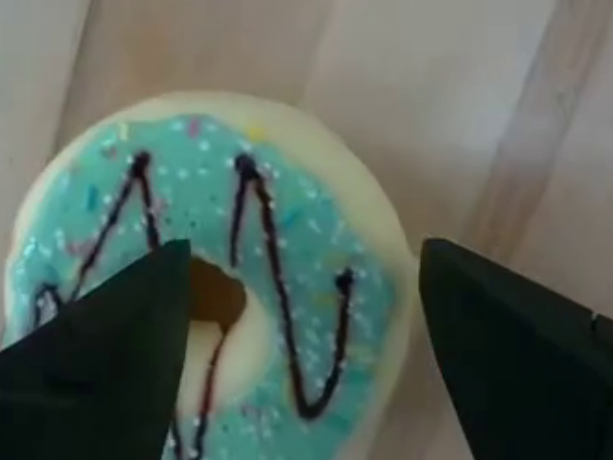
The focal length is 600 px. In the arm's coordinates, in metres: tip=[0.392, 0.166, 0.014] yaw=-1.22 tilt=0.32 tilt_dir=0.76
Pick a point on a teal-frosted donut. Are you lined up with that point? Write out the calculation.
Teal-frosted donut: at (169, 178)
Where the gripper would land: (310, 260)
Offset right in the image ≈ -0.026 m
Offset up in the image ≈ 0.015 m
Image right, in the arm's axes = (cos(yaw), sin(yaw)) = (cos(-1.22), sin(-1.22)) = (0.344, -0.939)
Image up, in the arm's axes = (-sin(yaw), cos(yaw)) = (0.939, 0.344)
Move = offset right × image right + offset up × image up = -0.026 × (0.344, -0.939) + 0.015 × (0.939, 0.344) = (0.005, 0.030) m
Target = tip + move = (0.392, 0.166) + (0.005, 0.030) = (0.397, 0.196) m
Distance to move = √(0.005² + 0.030²) = 0.030 m
Lined up (within 0.02 m)? 0.030 ≥ 0.02, so no
